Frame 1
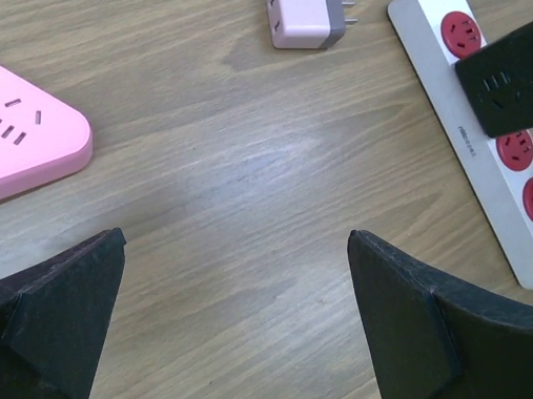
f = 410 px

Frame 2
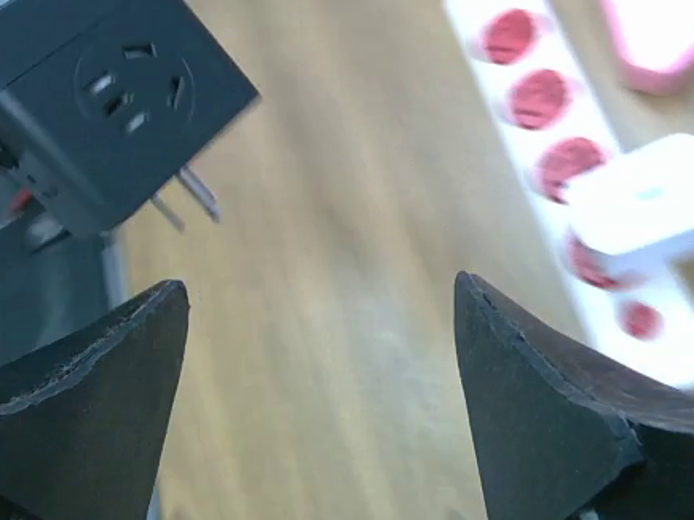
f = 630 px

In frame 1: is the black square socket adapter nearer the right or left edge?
Right
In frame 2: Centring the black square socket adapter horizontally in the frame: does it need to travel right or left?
Right
